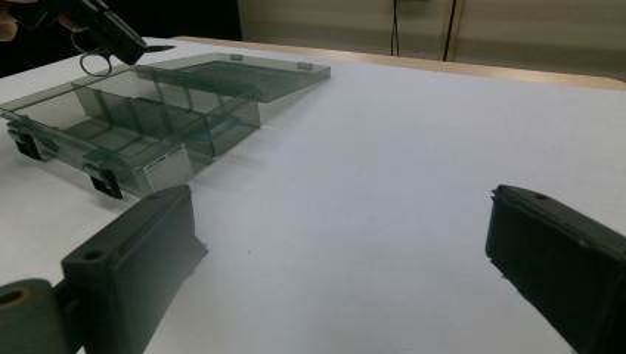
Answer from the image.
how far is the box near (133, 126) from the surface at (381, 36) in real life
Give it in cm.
The distance is about 139.1 centimetres.
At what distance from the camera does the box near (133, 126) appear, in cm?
It's roughly 30.5 centimetres from the lens.
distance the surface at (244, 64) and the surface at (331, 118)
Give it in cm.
20.7 centimetres or so.
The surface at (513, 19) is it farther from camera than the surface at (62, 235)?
Yes
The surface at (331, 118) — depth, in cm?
It's about 31.2 centimetres away.
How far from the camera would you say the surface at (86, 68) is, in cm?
Approximately 50.2 centimetres.
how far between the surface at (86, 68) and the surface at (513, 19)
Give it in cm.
142.8 centimetres or so.
